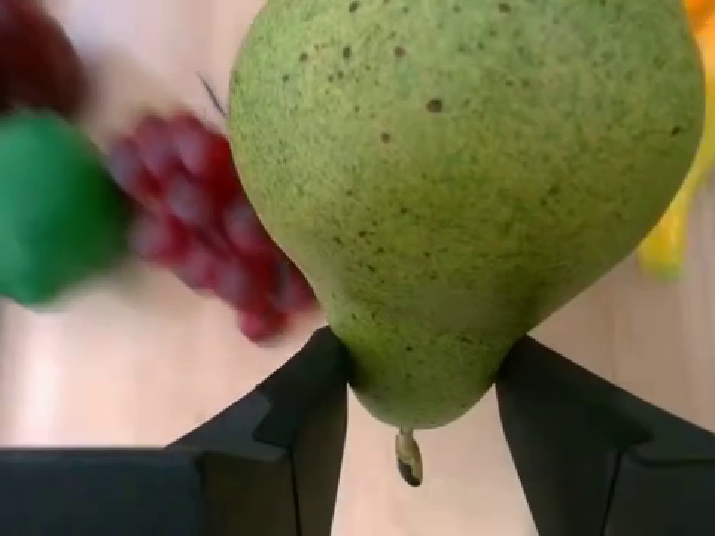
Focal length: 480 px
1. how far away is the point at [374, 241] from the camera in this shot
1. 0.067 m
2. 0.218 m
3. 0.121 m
1
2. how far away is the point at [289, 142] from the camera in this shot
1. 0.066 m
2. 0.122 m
1
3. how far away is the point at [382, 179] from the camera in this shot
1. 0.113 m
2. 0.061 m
2
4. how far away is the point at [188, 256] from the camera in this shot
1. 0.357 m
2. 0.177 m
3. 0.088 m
2
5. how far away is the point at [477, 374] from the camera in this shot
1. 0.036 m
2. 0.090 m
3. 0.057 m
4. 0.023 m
2
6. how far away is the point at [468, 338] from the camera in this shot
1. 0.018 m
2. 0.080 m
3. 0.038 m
2
